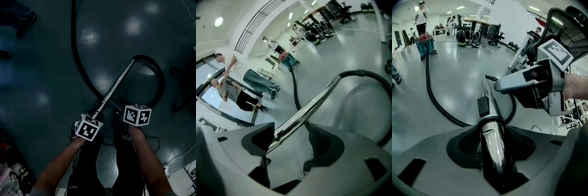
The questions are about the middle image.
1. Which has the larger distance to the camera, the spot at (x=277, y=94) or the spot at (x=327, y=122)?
spot at (x=277, y=94)
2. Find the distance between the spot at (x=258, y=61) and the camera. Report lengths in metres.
3.993
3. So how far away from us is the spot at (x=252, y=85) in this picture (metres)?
1.098
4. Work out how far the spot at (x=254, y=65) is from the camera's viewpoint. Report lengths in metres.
3.239
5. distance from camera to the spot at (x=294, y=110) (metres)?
0.677
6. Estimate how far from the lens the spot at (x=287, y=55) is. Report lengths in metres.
1.138
